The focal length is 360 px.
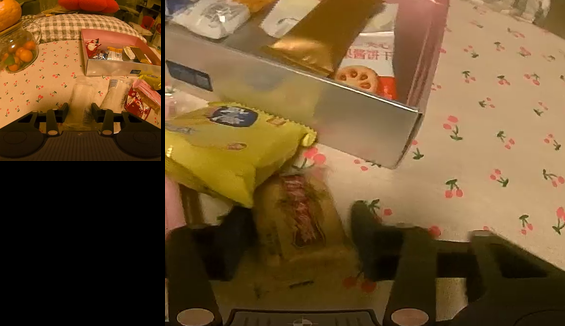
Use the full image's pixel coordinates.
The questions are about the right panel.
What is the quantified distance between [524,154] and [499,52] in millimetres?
103

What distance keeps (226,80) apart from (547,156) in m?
0.21

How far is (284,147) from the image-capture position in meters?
0.17

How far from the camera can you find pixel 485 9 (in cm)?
32.5

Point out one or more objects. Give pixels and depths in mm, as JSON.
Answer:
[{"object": "brown bar", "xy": [297, 220], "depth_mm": 150}, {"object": "cherry-print cloth", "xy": [547, 137], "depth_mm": 237}, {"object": "yellow bag", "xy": [218, 152], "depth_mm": 129}]

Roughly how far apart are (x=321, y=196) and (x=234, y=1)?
0.562 feet

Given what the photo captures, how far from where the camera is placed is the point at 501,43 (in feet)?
0.96

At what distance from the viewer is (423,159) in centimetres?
20.7

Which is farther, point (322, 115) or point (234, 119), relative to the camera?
point (322, 115)

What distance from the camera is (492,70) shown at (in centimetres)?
26.8

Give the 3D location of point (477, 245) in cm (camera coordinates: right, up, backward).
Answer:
(2.9, -2.1, -8.8)

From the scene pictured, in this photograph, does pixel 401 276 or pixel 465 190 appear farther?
pixel 465 190

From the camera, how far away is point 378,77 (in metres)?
0.21

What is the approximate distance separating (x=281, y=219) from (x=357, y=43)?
0.12m

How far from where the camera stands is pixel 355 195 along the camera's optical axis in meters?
0.19

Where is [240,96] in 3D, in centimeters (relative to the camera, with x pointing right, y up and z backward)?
(-6.7, 3.6, -18.8)

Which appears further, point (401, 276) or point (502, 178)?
point (502, 178)

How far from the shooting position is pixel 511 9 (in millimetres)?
337
